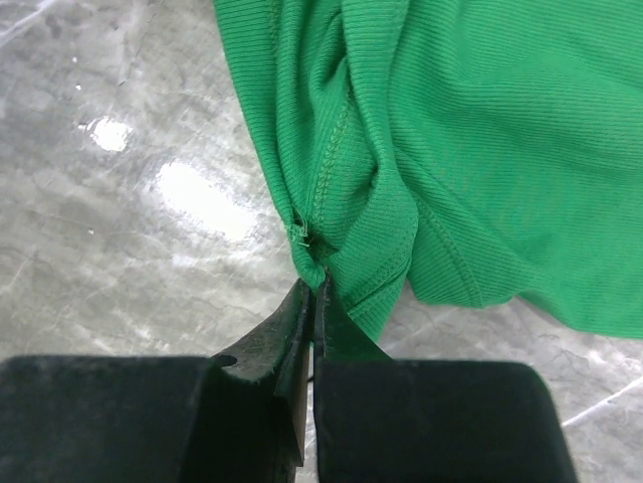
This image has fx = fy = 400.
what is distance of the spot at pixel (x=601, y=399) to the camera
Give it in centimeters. 19.2 centimeters
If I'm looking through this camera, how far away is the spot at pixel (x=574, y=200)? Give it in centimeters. 16.9 centimeters
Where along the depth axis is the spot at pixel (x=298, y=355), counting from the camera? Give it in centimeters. 7.9 centimeters
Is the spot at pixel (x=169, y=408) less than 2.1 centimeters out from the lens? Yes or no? no
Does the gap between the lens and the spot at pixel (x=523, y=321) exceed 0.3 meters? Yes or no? no
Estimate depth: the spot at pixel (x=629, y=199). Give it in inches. 6.6 inches
